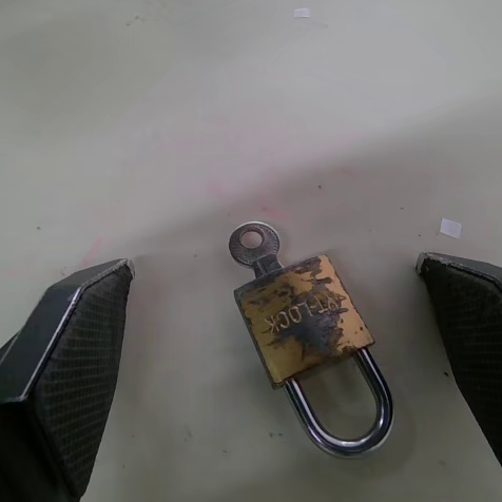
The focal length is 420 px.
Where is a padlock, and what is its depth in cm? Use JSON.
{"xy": [301, 316], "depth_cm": 8.7}
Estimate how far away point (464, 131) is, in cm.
11.7
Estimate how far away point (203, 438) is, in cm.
9.0
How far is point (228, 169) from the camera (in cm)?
11.8
